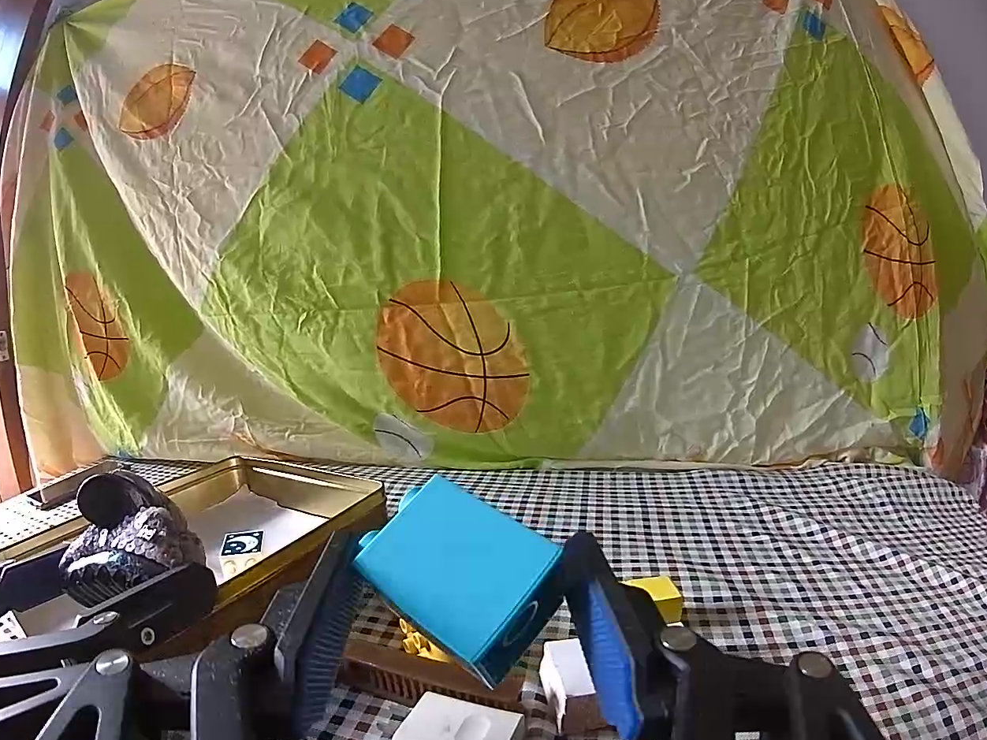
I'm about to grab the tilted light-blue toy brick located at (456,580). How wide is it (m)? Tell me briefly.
About 0.043 m, judging by the image.
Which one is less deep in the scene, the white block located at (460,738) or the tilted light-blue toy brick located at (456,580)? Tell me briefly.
The tilted light-blue toy brick is in front.
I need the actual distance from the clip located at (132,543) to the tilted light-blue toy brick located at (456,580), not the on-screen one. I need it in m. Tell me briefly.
Straight line: 0.116 m.
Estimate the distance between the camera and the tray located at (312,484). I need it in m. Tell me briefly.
Looks like 0.418 m.
